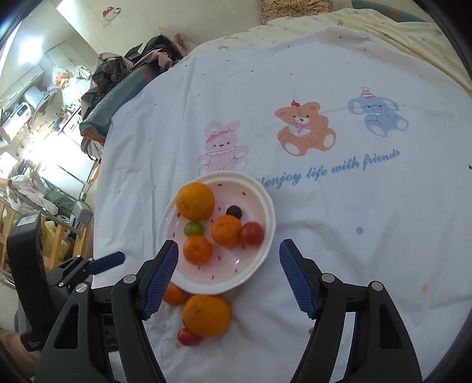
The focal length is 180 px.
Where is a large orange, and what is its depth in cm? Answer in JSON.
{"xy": [205, 314], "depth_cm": 18.1}
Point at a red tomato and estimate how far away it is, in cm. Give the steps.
Location: (251, 234)
Edges: (241, 229), (263, 237)
Apparent span = sqrt((263 - 241)^2 + (237 - 229)^2) = 23 px
Actual span: about 3.1 cm
Distance = focal length * actual span / apparent span = 180 * 3.1 / 23 = 24.3 cm
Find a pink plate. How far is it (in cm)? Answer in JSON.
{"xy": [232, 266], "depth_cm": 23.9}
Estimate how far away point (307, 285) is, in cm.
6.9
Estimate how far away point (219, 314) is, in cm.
18.5
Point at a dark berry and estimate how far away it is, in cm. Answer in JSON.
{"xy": [233, 210], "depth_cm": 26.9}
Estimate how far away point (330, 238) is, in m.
0.20
